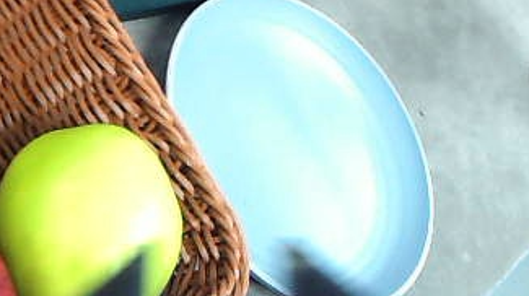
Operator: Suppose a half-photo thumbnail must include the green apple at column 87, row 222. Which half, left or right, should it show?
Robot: left
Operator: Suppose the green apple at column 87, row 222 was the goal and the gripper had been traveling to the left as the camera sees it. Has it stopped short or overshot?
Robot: stopped short
